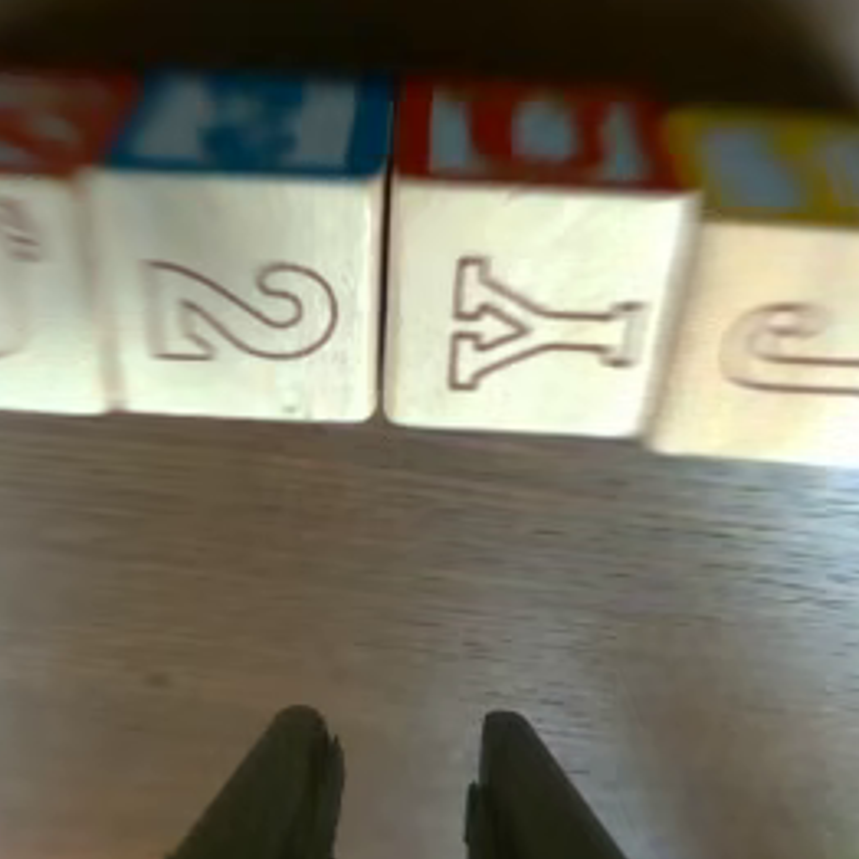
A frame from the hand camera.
How wide is the block near (x=234, y=195) where the fingers would close on it? Answer: 2.9 cm
What is the depth value of the block near (x=234, y=195)? Answer: 10.5 cm
